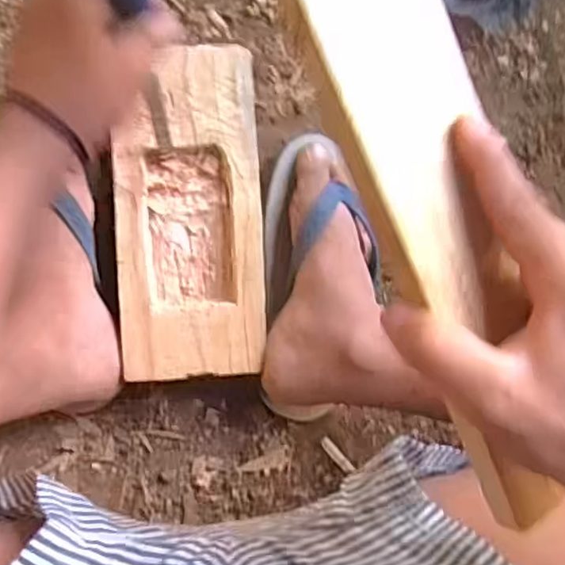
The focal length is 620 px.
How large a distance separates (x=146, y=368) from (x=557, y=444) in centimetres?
33.7

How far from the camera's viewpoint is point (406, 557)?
0.345 meters

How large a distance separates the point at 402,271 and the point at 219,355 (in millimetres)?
280

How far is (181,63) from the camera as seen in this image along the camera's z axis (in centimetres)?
49.8

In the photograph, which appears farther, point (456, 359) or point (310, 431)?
point (310, 431)

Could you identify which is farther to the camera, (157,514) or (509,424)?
(157,514)

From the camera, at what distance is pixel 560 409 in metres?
0.228

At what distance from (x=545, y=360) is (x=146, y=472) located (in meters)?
0.394

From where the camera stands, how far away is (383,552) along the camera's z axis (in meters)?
0.347

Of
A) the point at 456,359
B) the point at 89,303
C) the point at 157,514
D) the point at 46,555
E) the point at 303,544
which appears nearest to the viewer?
the point at 456,359

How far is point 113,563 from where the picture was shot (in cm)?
32.1

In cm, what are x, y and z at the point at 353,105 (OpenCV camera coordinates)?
(2.7, -6.7, 23.6)

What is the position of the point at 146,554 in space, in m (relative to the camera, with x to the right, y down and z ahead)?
(-0.073, 0.145, 0.332)

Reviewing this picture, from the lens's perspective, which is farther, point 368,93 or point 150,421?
point 150,421

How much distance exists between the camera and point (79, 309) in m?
0.462

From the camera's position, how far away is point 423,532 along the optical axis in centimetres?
35.4

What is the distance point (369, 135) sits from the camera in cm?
23.7

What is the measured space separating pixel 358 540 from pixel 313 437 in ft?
0.662

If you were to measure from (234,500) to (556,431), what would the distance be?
361mm

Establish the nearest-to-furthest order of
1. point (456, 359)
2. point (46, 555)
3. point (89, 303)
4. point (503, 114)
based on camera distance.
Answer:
point (456, 359) → point (46, 555) → point (89, 303) → point (503, 114)

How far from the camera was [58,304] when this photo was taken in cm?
45.3

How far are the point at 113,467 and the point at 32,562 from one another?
0.236 metres

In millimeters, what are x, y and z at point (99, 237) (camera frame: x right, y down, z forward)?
(-145, -36, 492)
